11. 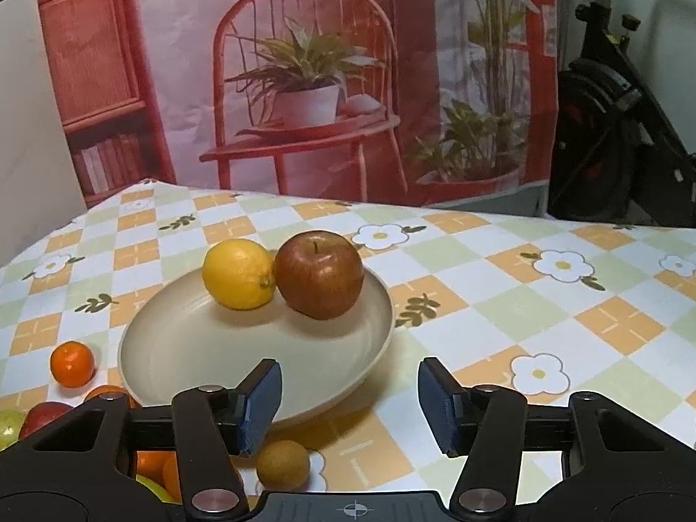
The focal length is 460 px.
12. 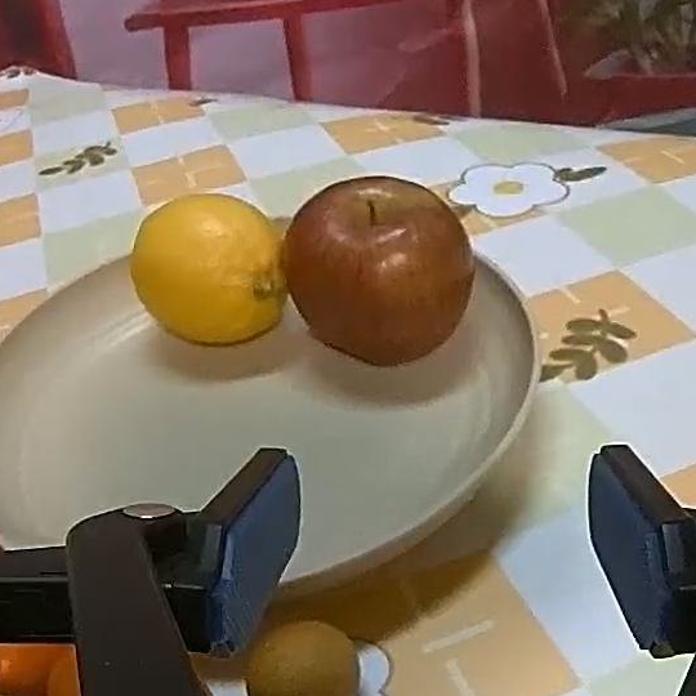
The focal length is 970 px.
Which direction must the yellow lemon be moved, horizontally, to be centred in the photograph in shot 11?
Right.
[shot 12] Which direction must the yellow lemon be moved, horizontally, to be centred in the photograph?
Right.
